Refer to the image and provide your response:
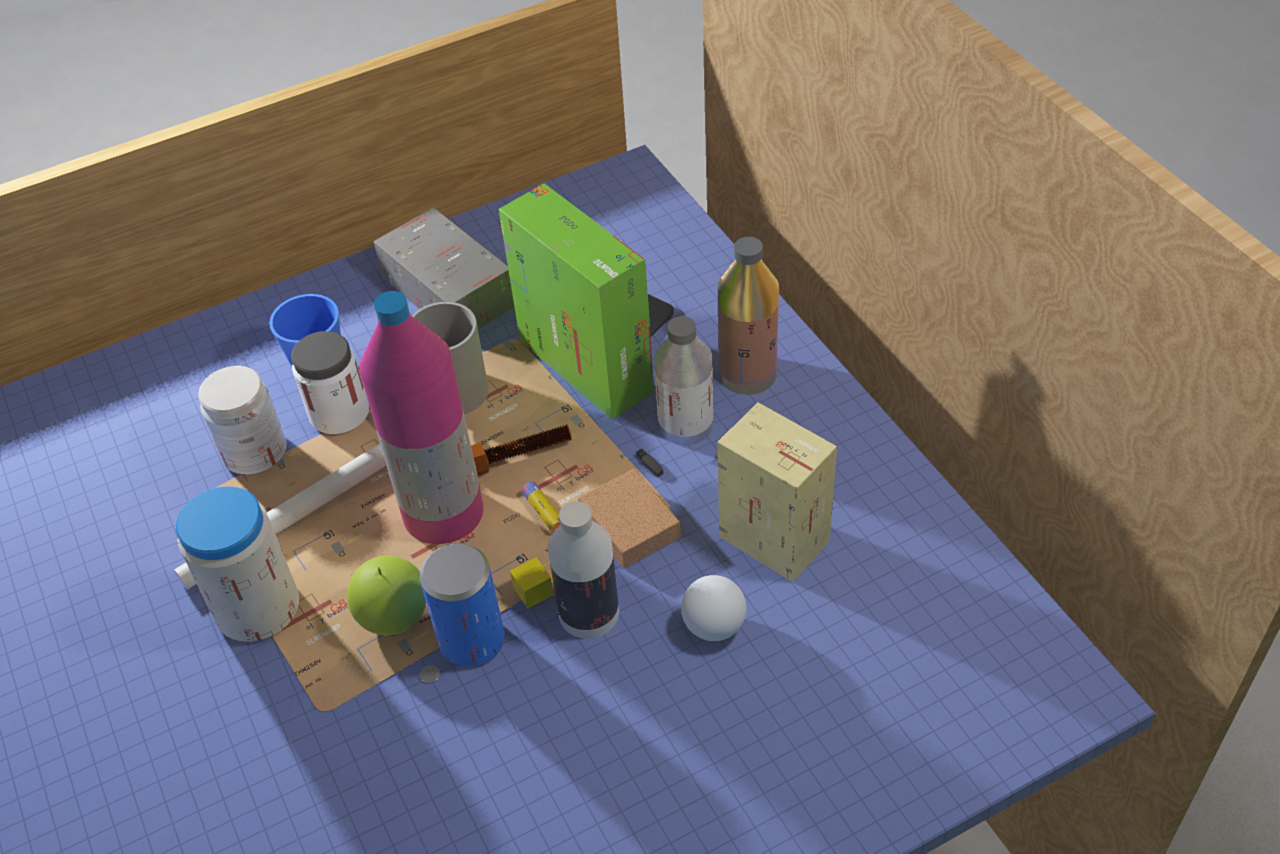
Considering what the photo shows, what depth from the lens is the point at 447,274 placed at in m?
1.708

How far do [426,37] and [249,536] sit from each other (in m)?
2.372

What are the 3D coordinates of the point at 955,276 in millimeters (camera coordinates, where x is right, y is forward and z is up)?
(342, 1557, 163)

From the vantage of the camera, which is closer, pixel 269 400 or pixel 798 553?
pixel 798 553

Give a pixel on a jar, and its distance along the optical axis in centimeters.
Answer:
[242, 420], 153.0 centimeters

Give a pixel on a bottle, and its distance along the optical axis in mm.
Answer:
(421,424), 1378 mm

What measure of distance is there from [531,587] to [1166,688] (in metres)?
0.671

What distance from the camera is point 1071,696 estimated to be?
1361 mm

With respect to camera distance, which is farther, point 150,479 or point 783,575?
point 150,479

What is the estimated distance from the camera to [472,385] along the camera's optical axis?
1.616 meters

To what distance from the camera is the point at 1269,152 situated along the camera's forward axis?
3024 mm

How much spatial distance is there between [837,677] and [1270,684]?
1.127 meters

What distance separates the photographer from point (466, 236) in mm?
1751

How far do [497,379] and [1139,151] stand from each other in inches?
29.96

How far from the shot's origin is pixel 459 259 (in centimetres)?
172.4

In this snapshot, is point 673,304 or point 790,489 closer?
point 790,489

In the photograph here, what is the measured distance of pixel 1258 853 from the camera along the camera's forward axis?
202.1cm

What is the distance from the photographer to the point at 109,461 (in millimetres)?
1622

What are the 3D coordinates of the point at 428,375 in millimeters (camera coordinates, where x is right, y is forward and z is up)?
(-198, 1347, 48)
